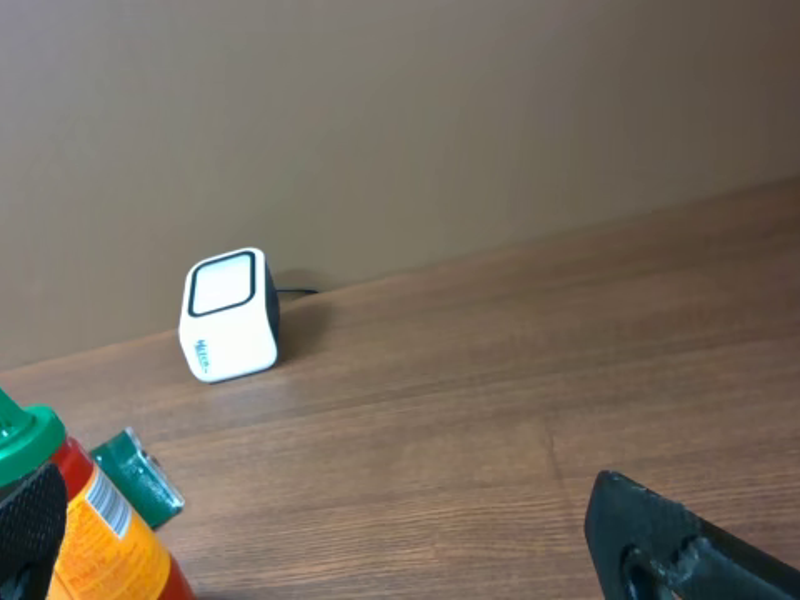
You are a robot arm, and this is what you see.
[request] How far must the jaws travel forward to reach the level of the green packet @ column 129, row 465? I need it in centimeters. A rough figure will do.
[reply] It's 27 centimeters.
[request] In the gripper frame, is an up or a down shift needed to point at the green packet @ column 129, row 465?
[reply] The gripper should go down.
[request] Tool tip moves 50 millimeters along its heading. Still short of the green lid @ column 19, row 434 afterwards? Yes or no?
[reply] yes
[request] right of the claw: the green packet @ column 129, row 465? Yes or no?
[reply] no
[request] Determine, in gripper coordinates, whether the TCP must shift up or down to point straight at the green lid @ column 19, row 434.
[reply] It's down in the gripper's frame.
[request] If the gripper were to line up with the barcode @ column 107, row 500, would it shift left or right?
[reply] For the barcode @ column 107, row 500, it's left.
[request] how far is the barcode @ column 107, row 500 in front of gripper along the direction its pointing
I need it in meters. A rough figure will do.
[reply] Approximately 0.12 meters.
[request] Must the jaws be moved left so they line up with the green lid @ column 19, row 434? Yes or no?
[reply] yes
